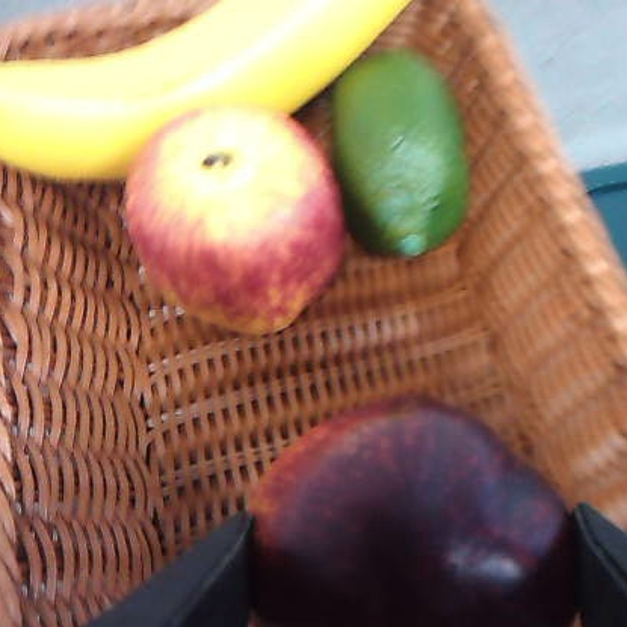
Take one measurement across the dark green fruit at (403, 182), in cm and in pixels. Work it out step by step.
Physical size ~ 7.8 cm
Endpoints: (381, 52), (416, 256)
Apparent size = sqrt((416 - 381)**2 + (256 - 52)**2) = 207 px
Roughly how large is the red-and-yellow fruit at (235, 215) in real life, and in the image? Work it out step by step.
Physical size ~ 6.9 cm
Endpoints: (161, 289), (312, 139)
Apparent size = sqrt((312 - 161)**2 + (289 - 139)**2) = 213 px
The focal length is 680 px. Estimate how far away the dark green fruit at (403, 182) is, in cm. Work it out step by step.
Distance = focal length * physical size / apparent size = 680 * 7.8 / 207 = 25.6 cm
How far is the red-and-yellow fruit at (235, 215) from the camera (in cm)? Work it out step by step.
Distance = focal length * physical size / apparent size = 680 * 6.9 / 213 = 22.0 cm
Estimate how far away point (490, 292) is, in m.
0.263
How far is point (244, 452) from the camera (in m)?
0.239
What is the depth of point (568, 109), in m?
0.328
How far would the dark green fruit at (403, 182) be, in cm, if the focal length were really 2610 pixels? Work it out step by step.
Distance = focal length * physical size / apparent size = 2610 * 7.8 / 207 = 98.3 cm
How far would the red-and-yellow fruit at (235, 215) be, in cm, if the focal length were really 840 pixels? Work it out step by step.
Distance = focal length * physical size / apparent size = 840 * 6.9 / 213 = 27.2 cm
